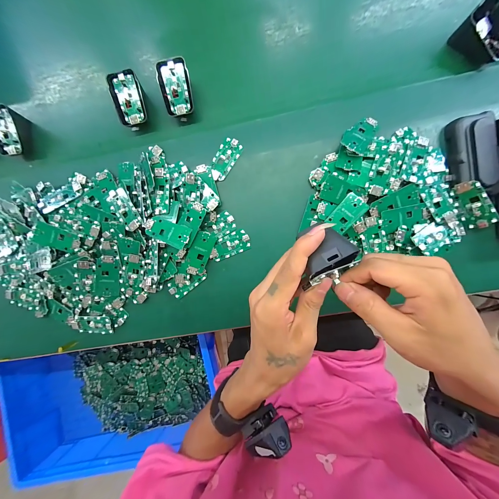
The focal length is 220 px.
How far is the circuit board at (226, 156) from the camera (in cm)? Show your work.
Endpoints: (238, 140), (213, 178)
Actual size ≈ 6.8 cm
Size in the image = √((238 - 213)² + (178 - 140)²) = 45 px
Depth = focal length × actual size / size in the image = 220 × 6.8 / 45 = 33.2 cm
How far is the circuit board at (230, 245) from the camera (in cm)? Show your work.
Endpoints: (210, 257), (249, 239)
Actual size ≈ 6.5 cm
Size in the image = √((249 - 210)² + (257 - 239)²) = 43 px
Depth = focal length × actual size / size in the image = 220 × 6.5 / 43 = 33.3 cm
